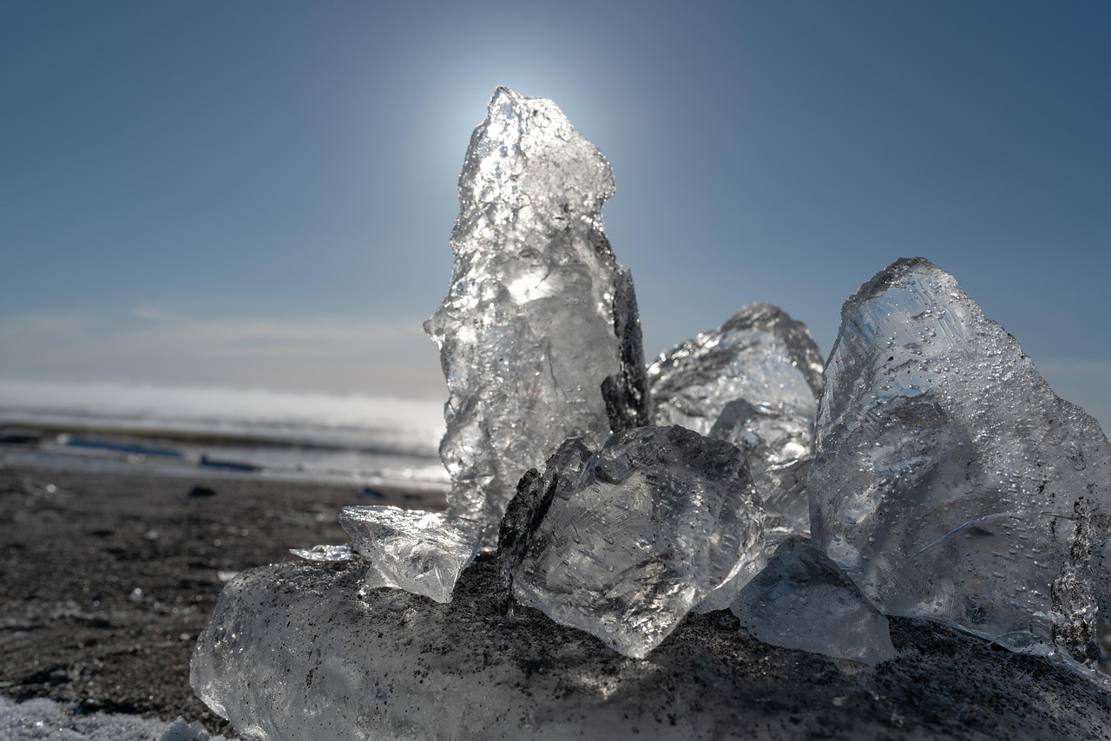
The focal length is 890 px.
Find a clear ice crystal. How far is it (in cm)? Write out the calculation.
Pixel: (518, 337)
Endpoints: (447, 599), (567, 119)
Apparent size = √((567 - 447)² + (599 - 119)²) = 495 px
Real size ≈ 25.0 cm
Depth = focal length · real size / apparent size = 890 · 25.0 / 495 = 44.9 cm
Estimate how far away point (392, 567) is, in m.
0.35
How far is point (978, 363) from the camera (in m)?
0.34
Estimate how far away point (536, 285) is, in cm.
44.4
